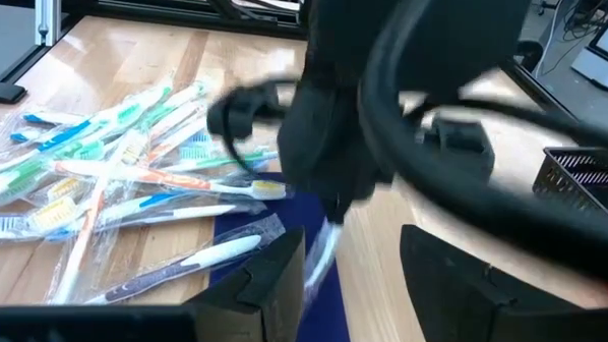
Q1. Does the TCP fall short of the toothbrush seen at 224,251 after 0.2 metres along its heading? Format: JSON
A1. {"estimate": false}

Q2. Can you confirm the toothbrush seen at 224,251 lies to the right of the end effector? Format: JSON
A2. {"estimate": false}

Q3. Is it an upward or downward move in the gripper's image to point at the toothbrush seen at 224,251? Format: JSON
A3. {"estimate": "down"}

